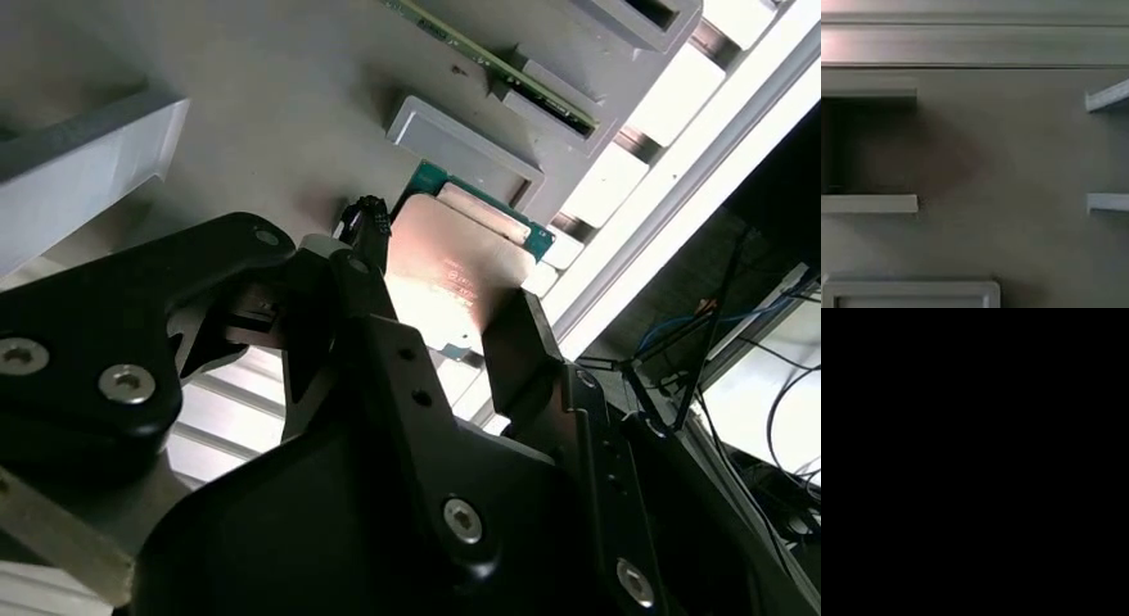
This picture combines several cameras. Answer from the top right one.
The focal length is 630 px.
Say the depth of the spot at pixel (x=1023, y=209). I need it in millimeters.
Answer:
approx. 219 mm
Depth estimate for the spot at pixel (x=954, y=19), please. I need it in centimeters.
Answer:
approx. 22.6 cm
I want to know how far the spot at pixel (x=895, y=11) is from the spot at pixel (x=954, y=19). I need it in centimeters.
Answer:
approx. 2.1 cm
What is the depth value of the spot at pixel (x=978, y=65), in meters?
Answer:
approx. 0.225 m
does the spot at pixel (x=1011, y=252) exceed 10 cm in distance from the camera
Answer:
yes
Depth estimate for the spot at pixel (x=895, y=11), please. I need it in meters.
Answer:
approx. 0.223 m
